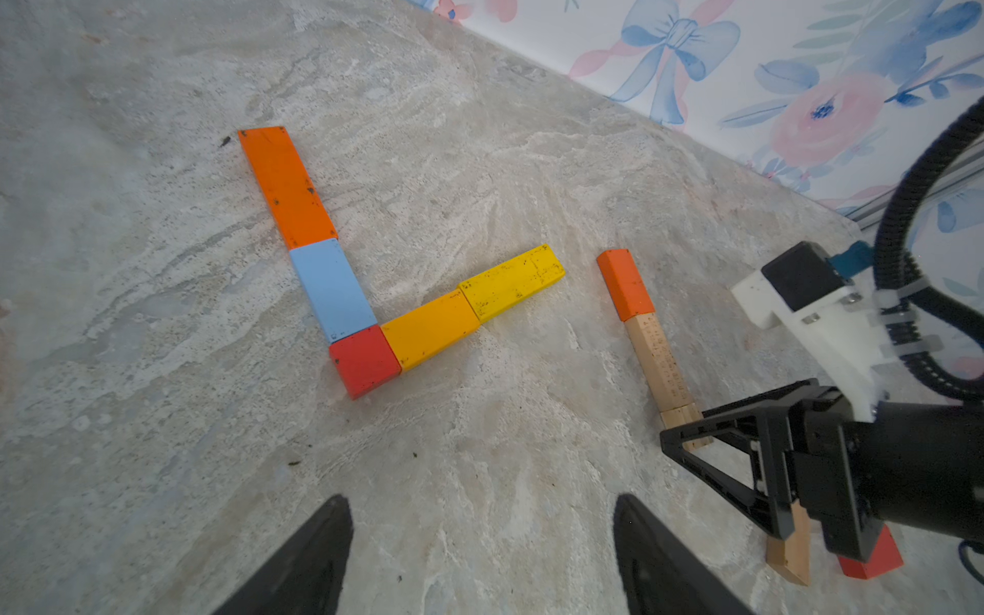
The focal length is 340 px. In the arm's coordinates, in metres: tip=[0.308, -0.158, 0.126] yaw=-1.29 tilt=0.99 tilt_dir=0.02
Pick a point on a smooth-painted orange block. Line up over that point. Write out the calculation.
Smooth-painted orange block: at (302, 219)
Spot straight below the gripper: (410, 505)
Gap right in the image ≈ -0.084 m
Gap up in the image ≈ 0.148 m
Image right, in the arm's axes = (cos(yaw), sin(yaw)) = (cos(-1.29), sin(-1.29)) = (0.277, -0.961)
Image up, in the arm's axes = (-sin(yaw), cos(yaw)) = (0.961, 0.277)
Move = gap right × image right + gap up × image up = -0.084 × (0.277, -0.961) + 0.148 × (0.961, 0.277) = (0.119, 0.122) m
Target = tip + move = (0.308, -0.158) + (0.119, 0.122) = (0.427, -0.036) m
Distance to move = √(0.119² + 0.122²) = 0.170 m
Lined up to begin with (within 0.02 m)? 0.170 ≥ 0.02, so no
